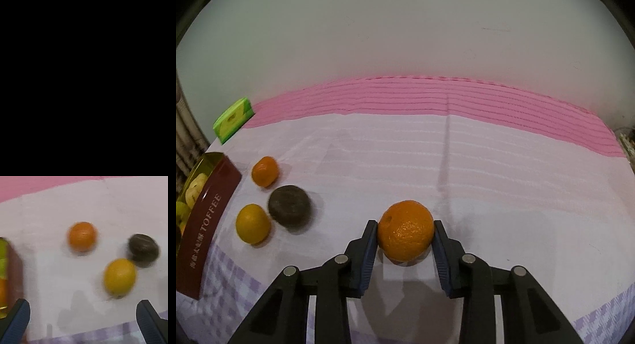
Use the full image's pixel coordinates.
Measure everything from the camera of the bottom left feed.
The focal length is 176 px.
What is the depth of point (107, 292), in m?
0.196
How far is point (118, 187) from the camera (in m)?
0.284
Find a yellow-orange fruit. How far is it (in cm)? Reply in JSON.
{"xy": [120, 277], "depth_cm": 17.3}
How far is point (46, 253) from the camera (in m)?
0.231
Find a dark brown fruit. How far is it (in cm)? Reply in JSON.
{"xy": [144, 247], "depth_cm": 18.9}
